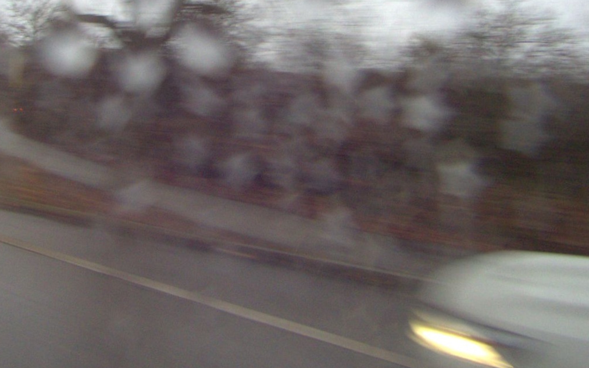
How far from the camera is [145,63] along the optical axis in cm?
1356

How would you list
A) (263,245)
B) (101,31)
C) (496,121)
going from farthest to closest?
(101,31) > (496,121) > (263,245)

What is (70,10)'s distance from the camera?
14.9 m

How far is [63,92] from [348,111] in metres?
7.76

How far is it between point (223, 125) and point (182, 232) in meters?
6.25

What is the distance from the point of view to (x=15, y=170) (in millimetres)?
9603

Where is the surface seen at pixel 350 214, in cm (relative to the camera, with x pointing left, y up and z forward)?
(-103, -54, 1120)

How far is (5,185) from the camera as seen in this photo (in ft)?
29.6

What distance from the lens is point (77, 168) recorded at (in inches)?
456

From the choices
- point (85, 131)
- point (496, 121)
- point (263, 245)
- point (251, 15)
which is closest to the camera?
point (263, 245)

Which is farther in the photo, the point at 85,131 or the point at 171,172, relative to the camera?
the point at 85,131

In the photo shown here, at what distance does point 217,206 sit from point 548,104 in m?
7.03

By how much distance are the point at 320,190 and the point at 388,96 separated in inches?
133

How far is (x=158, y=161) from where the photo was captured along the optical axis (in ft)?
41.1

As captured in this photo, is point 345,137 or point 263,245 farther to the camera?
point 345,137

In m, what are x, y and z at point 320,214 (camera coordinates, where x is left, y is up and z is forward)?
(-0.46, -0.55, 11.08)

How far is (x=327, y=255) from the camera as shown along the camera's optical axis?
8206 mm

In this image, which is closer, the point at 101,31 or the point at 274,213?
the point at 274,213

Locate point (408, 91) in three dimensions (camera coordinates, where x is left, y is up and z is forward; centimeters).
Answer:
(-245, 195, 1289)

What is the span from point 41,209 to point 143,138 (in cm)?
476

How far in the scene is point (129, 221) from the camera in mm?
8394

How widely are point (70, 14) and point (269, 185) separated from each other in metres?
7.64

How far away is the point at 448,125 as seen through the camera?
12327 millimetres
